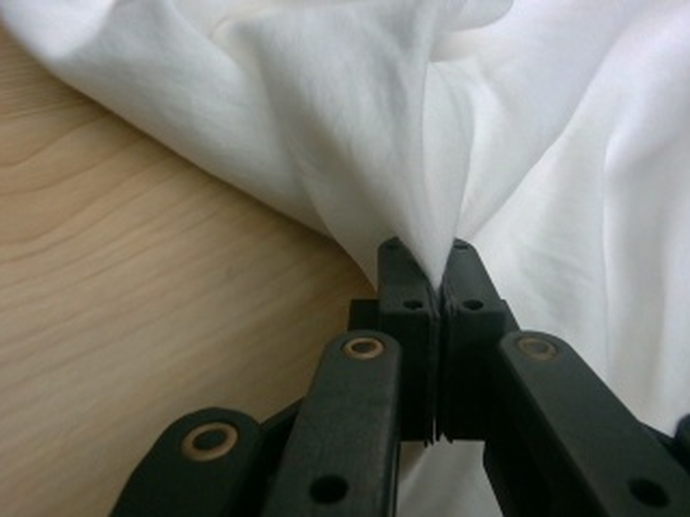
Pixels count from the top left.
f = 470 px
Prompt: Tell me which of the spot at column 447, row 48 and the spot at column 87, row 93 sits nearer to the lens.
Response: The spot at column 87, row 93.

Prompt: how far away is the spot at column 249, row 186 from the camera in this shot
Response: 12.9 cm.

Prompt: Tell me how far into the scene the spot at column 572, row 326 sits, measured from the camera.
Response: 13.3 cm.

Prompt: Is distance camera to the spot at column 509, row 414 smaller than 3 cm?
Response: No.

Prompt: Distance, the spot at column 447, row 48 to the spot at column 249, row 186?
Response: 9.4 cm.

